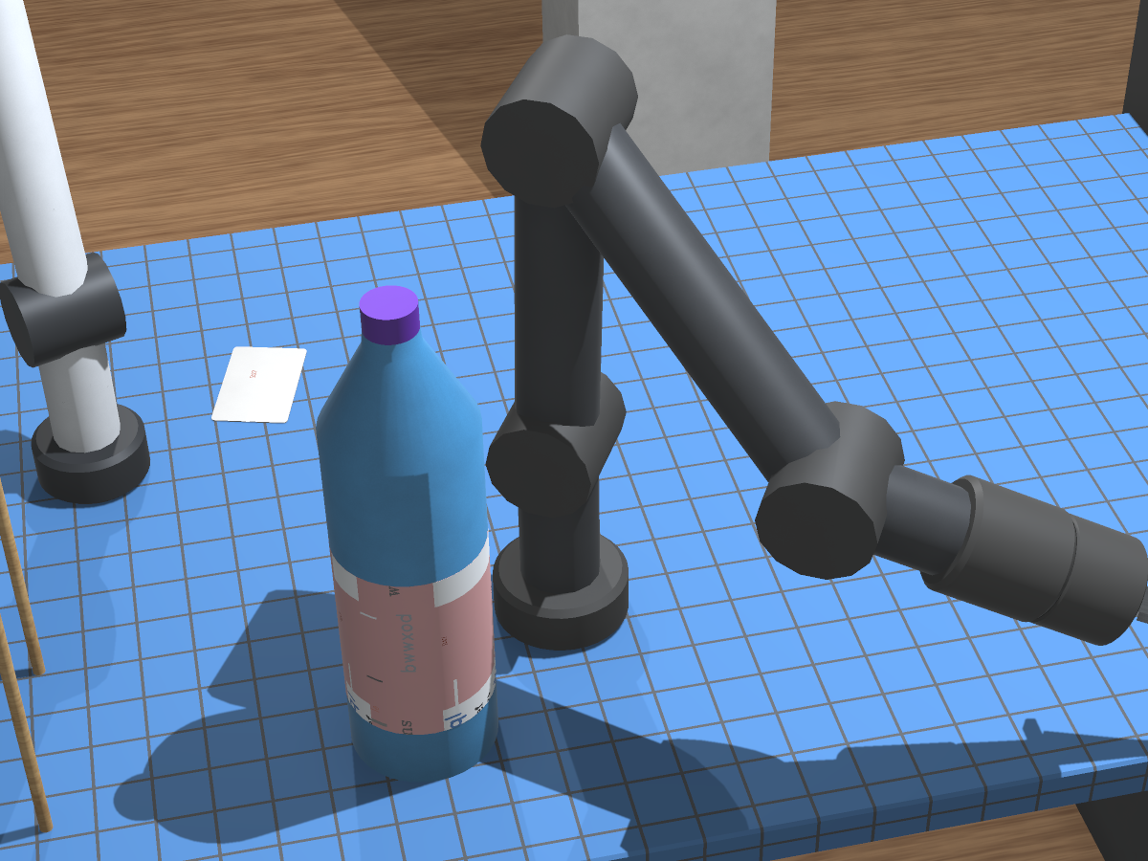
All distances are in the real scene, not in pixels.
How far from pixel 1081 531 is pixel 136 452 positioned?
2.093 ft

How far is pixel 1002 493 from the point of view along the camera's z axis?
3.847 feet

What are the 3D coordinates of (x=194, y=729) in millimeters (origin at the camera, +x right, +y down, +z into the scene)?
(-226, 178, 1320)

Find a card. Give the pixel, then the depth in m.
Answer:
[259, 385], 1.579 m

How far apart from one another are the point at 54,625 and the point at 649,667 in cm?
37.6

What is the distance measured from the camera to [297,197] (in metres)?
3.105

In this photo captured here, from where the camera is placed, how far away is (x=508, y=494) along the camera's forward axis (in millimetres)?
1301

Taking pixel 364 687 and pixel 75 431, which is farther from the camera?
pixel 75 431

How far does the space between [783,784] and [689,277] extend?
0.320 metres

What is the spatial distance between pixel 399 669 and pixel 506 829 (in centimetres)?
11.5

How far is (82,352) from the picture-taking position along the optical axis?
4.664 feet

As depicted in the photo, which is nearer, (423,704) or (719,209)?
(423,704)

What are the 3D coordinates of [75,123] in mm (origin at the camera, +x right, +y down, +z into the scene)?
(-737, -453, 3269)

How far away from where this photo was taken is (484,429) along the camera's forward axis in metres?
1.537

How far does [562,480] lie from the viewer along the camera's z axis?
4.202 feet

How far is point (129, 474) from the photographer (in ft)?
4.852

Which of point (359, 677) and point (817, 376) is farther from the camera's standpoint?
point (817, 376)

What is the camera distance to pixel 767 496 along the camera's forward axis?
1136mm
